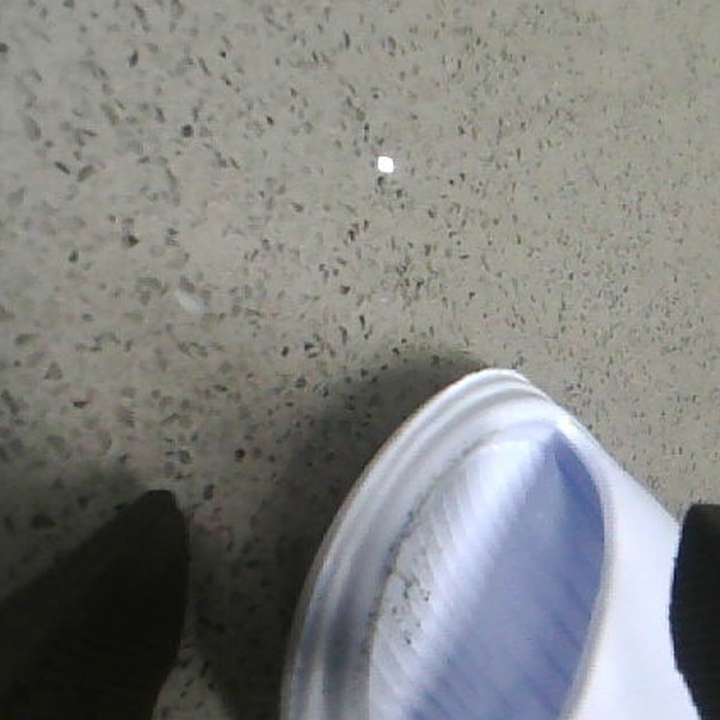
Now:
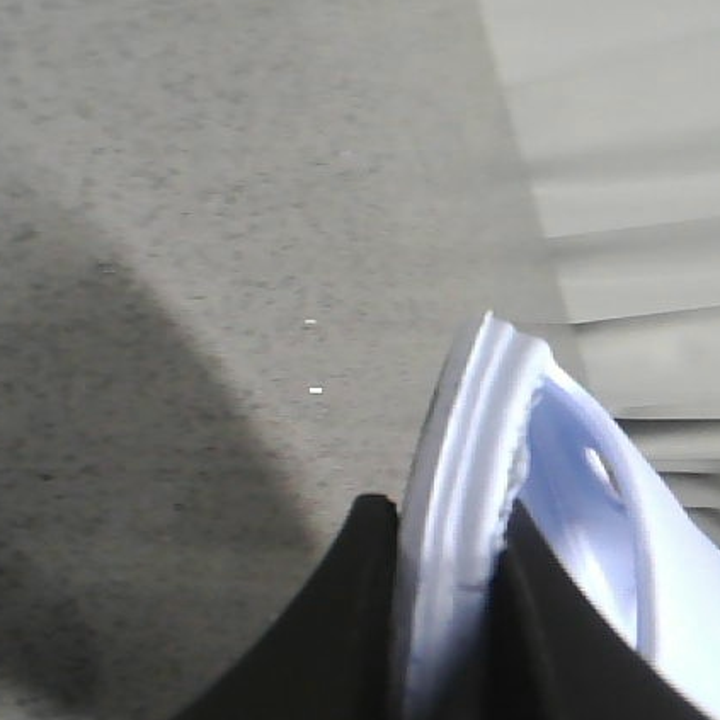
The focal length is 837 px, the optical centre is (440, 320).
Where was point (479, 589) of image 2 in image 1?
moved
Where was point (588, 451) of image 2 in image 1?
moved
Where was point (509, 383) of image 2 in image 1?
moved
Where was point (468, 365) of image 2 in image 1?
moved
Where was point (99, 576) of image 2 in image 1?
hidden
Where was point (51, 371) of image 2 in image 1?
hidden
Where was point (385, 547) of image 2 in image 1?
on the gripper
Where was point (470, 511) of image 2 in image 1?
moved
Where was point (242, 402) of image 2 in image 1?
hidden
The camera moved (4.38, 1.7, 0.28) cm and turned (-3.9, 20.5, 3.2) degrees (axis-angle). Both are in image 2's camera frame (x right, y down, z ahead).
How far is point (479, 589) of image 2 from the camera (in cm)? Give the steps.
Match in image 1: it moved, so can't triangulate
Estimated depth: about 9.3 cm
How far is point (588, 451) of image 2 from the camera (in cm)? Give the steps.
Match in image 1: it moved, so can't triangulate
Estimated depth: about 15.2 cm
